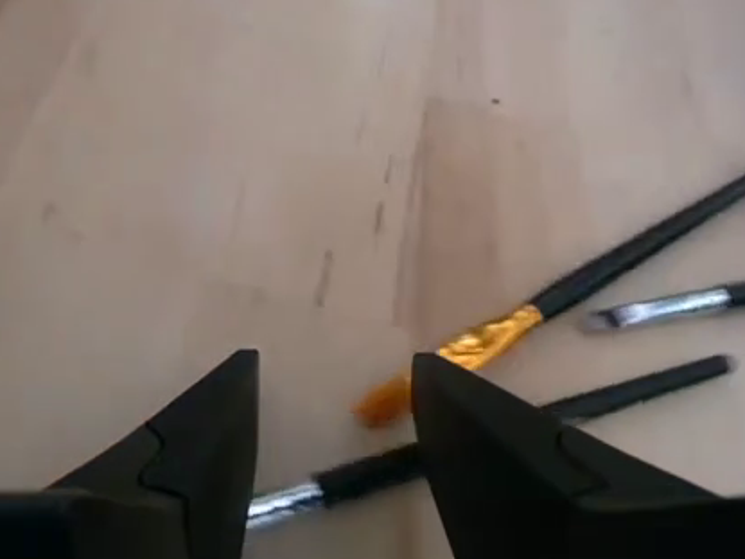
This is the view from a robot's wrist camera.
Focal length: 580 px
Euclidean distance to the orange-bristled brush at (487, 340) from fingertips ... 3.2 centimeters
